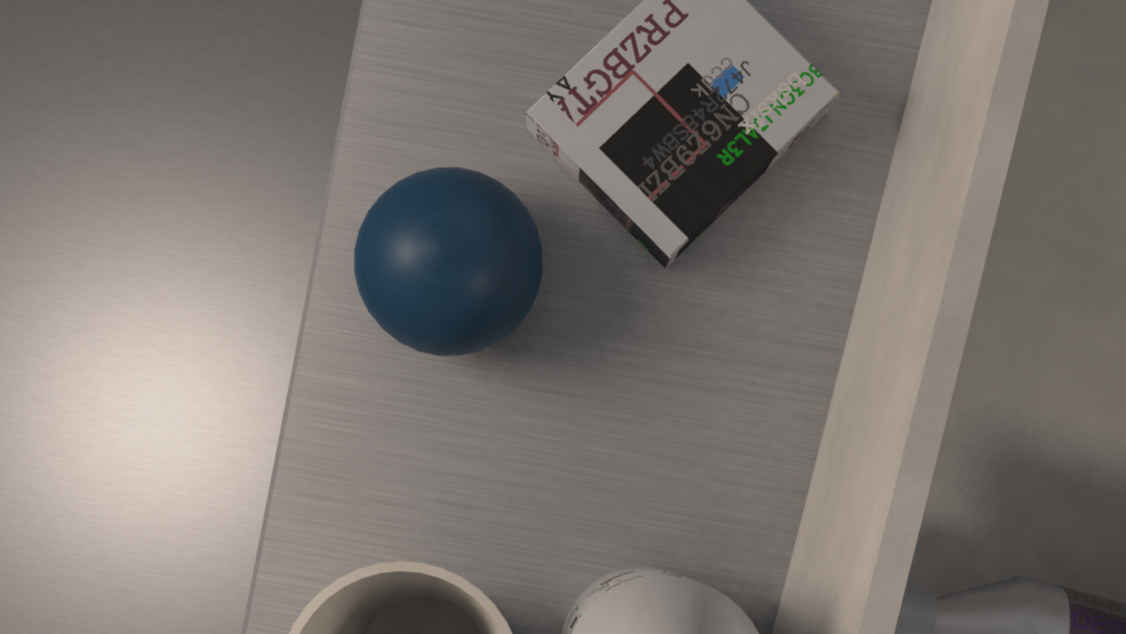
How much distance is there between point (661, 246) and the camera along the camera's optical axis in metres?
0.649

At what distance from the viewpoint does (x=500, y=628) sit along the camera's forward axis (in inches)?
21.77

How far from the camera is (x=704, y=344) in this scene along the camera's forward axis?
673mm

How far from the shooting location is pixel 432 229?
61.0 centimetres

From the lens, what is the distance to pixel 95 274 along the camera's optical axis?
1.375m

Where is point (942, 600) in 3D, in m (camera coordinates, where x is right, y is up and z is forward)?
(0.131, -0.098, 0.627)

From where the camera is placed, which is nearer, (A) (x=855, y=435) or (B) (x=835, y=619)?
(B) (x=835, y=619)

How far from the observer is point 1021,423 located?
667 millimetres

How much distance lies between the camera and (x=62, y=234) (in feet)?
4.522

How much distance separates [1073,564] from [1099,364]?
7.4 centimetres

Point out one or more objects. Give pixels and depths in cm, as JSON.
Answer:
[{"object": "box", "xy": [680, 115], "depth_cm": 65.4}]

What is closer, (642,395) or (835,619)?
(835,619)

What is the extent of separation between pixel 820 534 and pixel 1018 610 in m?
0.072

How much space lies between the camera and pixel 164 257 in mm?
1377

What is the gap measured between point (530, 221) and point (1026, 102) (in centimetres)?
19.7

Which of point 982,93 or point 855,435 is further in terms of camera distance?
point 855,435

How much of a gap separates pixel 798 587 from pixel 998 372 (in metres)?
0.116

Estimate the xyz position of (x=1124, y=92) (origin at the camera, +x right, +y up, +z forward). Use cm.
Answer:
(21.1, 8.4, 68.2)
